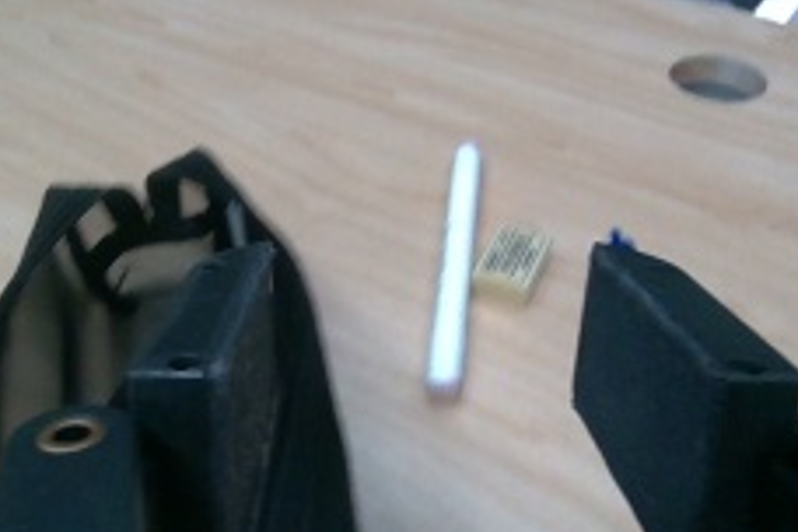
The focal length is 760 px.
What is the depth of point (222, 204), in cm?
27.3
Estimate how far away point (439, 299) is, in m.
0.290
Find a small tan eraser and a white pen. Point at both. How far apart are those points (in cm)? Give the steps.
Small tan eraser: at (516, 260), depth ≈ 30.0 cm
White pen: at (453, 267), depth ≈ 30.1 cm
Difference in the image plane ≈ 2.5 cm
Depth difference = 30.1 - 30.0 = 0.1 cm
Distance = √(difference in the image plane² + depth difference²) = √(2.5² + 0.1²) = 2.5 cm
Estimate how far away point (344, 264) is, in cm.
32.1
